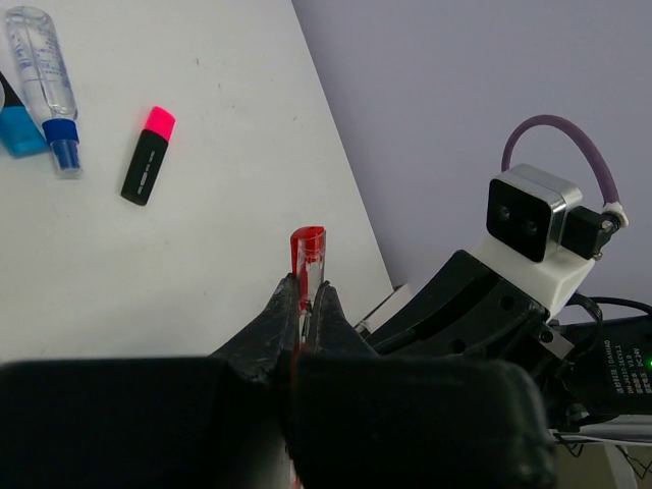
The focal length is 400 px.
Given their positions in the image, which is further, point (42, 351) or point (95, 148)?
point (95, 148)

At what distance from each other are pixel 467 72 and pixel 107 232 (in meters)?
0.573

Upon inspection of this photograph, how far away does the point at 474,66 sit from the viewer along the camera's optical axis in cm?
62.8

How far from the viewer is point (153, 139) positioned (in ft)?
1.257

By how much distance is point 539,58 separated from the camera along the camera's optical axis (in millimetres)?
582

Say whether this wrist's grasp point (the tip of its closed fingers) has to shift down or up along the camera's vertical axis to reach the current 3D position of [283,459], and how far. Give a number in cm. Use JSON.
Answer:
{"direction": "down", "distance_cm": 2.5}

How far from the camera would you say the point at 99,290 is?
1.060 ft

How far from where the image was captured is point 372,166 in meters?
0.751

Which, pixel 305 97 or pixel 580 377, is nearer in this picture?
pixel 580 377

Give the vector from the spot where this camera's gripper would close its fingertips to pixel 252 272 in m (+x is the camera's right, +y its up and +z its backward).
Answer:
(-0.080, -0.012, -0.317)

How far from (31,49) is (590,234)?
0.403m

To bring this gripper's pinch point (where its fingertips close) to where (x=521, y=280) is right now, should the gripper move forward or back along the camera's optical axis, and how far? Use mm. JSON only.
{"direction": "forward", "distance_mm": 66}

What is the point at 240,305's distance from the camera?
439 millimetres

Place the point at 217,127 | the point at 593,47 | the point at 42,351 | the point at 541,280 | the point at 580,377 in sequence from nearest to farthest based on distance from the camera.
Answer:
the point at 541,280 < the point at 580,377 < the point at 42,351 < the point at 217,127 < the point at 593,47

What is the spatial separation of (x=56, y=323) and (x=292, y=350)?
0.280 m

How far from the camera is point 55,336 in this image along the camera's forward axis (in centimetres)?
29.0

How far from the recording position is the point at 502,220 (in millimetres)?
223

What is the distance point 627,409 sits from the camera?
224 millimetres

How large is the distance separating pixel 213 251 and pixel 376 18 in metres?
0.519

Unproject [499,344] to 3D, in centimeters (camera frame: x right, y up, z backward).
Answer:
(8.5, -4.8, -19.6)

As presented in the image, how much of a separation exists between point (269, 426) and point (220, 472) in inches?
0.55

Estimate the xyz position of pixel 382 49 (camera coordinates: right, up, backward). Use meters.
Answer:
(0.098, 0.346, -0.693)

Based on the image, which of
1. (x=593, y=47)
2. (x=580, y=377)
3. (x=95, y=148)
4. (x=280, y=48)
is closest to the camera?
(x=580, y=377)

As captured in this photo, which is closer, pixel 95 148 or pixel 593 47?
pixel 95 148

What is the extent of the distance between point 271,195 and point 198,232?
0.138 m

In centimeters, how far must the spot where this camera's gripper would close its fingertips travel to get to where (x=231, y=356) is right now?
7.2

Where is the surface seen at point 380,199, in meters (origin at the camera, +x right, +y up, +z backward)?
(0.103, 0.093, -0.758)
